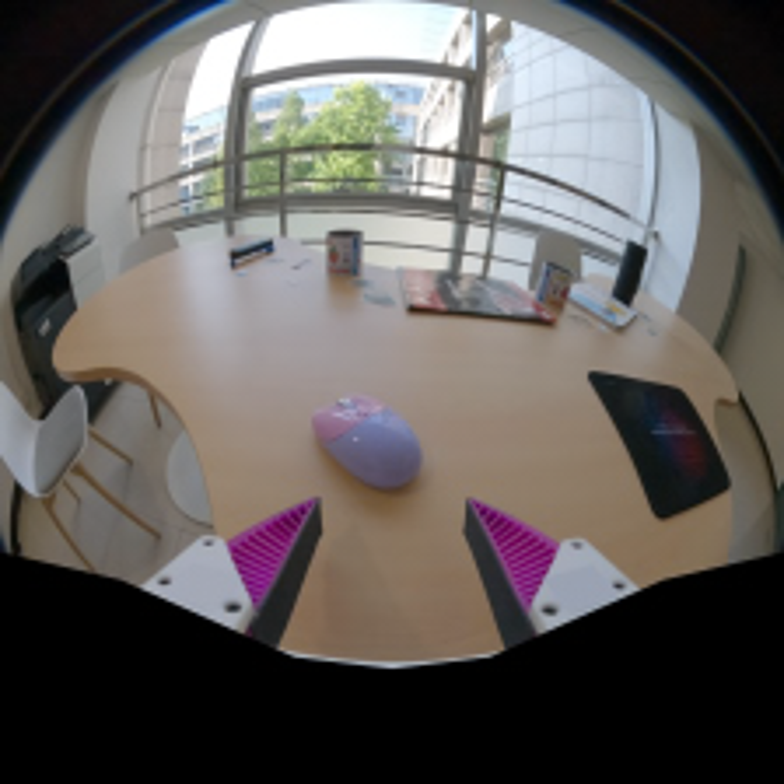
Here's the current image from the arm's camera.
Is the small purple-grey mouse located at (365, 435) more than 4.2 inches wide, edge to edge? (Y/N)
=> N
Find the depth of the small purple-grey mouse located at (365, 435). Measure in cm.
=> 22.6 centimetres
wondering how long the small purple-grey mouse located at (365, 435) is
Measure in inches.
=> 3.3 inches
